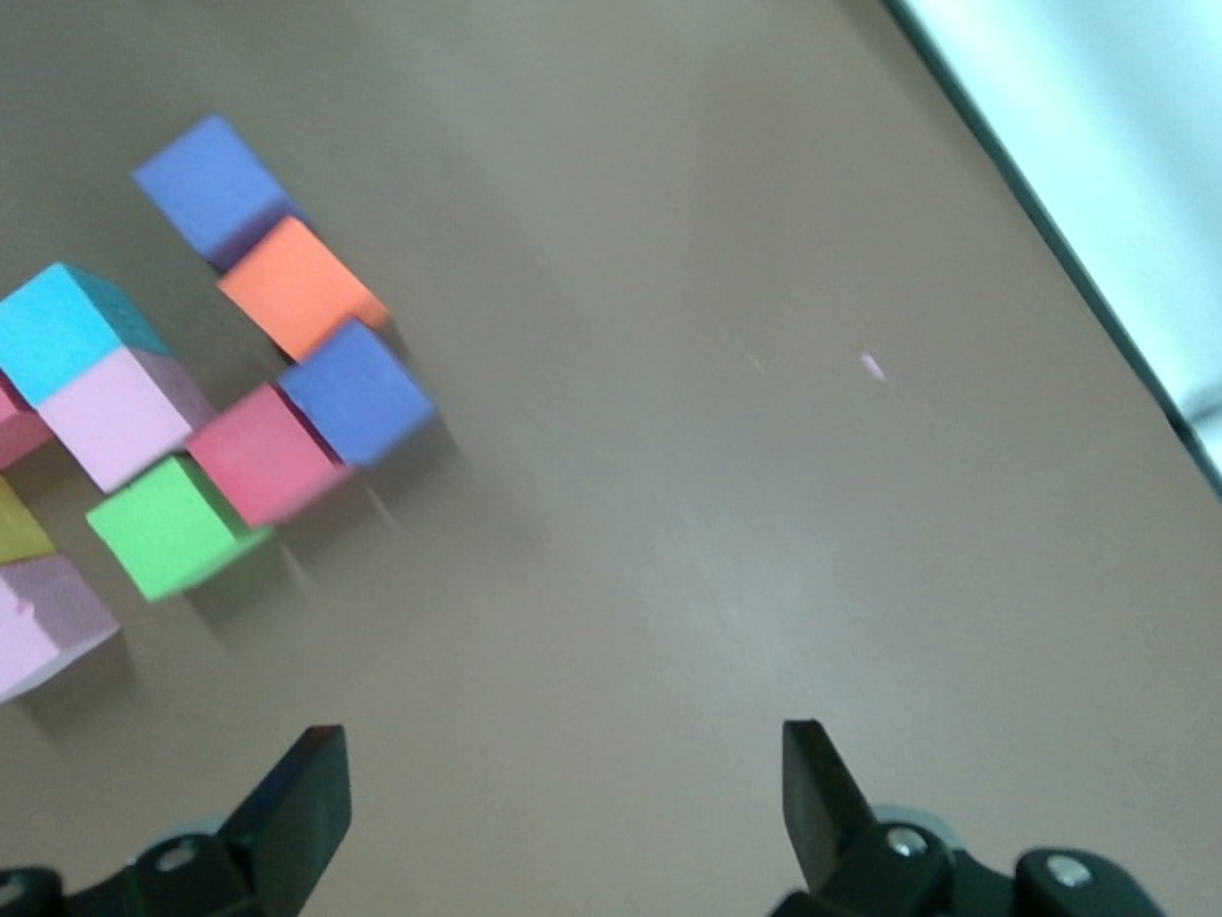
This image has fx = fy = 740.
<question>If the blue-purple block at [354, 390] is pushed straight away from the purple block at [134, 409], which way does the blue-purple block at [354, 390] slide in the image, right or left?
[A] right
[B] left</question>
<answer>[A] right</answer>
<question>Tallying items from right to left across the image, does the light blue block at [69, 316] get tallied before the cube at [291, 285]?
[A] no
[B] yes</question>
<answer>[A] no</answer>
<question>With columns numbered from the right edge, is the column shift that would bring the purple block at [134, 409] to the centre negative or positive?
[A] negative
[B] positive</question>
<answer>[A] negative</answer>
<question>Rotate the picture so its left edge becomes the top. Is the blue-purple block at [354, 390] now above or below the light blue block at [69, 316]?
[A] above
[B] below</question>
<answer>[B] below</answer>
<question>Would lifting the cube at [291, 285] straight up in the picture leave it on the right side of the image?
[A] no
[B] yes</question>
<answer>[A] no</answer>
